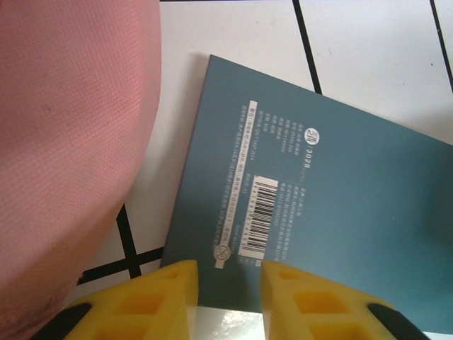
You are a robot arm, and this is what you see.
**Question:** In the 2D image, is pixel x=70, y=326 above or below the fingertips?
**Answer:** Pixel x=70, y=326 appears below the fingertips in the 2D image.

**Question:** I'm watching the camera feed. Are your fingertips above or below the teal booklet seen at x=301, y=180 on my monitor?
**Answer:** The fingertips appear below the teal booklet seen at x=301, y=180 in the frame.

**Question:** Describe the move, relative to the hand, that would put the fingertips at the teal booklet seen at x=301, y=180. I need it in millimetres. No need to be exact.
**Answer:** Shift 29 millimeters to the right, 19 millimeters up and 31 millimeters forward.

